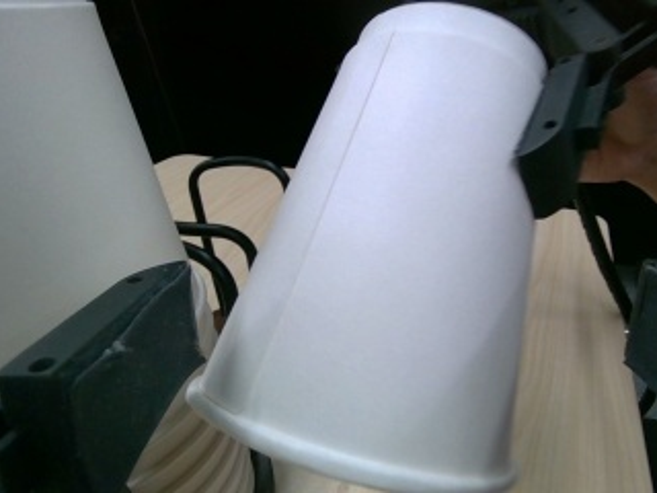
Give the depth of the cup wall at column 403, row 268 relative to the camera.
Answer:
3.1 inches.
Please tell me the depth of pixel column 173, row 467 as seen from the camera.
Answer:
6.4 inches.
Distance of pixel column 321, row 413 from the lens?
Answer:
3.0 inches.
